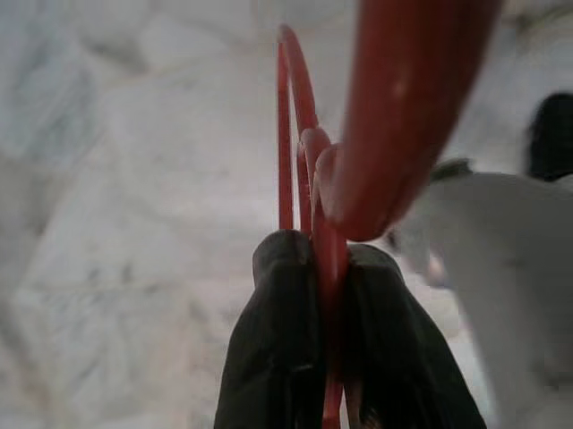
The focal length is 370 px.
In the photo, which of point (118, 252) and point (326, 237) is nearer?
point (326, 237)

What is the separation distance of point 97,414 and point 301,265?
1049mm

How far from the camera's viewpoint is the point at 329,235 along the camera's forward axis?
7.6 centimetres

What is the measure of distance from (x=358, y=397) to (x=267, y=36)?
60.1 centimetres

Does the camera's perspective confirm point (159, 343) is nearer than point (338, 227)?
No

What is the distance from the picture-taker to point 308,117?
10.8 cm

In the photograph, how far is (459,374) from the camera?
0.062 metres

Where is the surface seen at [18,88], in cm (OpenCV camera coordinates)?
(-53.0, -24.5, 70.7)

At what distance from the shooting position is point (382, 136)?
6.7 centimetres

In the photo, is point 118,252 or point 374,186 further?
point 118,252

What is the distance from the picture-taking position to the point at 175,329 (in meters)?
0.794

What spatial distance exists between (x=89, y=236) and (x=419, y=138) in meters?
0.842

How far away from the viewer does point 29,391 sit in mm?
874

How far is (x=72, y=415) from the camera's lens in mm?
883

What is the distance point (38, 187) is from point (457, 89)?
904 millimetres

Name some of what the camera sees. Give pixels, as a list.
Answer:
- marble floor (134,180)
- red hanger (308,180)

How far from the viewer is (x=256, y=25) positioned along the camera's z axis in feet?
1.874

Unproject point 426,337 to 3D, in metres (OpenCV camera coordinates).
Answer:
(0.024, 0.022, 0.063)
